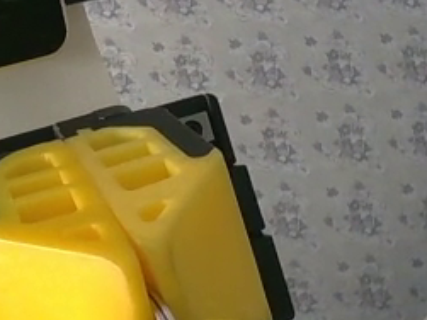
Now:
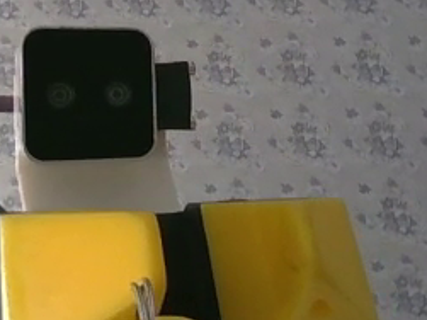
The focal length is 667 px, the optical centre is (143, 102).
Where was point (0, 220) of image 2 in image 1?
moved
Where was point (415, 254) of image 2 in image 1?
[358, 103]
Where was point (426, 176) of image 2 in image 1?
[370, 27]
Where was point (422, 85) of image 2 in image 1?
out of view
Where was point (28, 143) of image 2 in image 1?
moved
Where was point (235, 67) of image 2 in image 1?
out of view
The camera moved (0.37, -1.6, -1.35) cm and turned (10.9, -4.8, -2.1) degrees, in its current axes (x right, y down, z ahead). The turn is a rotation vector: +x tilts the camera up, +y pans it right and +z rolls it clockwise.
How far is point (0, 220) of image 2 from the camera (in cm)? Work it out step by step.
Match in image 1: it moved, so can't triangulate
Depth by eye ~ 13.1 cm
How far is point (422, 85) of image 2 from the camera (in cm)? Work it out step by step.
Match in image 1: out of view, so can't triangulate
Depth by eye ~ 77.3 cm
